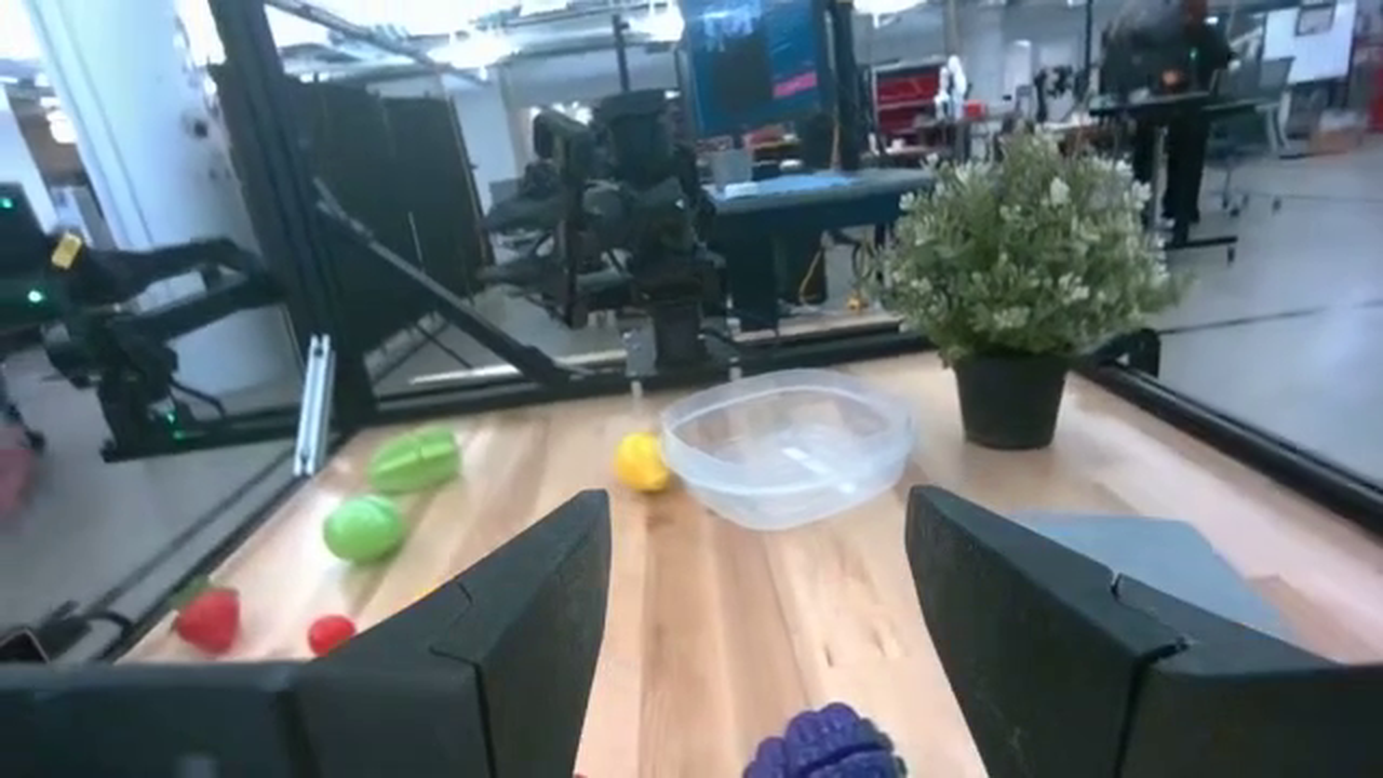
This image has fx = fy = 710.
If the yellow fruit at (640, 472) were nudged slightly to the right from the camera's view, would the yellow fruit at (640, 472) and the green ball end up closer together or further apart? Further apart
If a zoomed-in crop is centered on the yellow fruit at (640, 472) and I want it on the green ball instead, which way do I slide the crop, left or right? Left
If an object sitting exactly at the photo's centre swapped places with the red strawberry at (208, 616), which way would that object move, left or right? Left
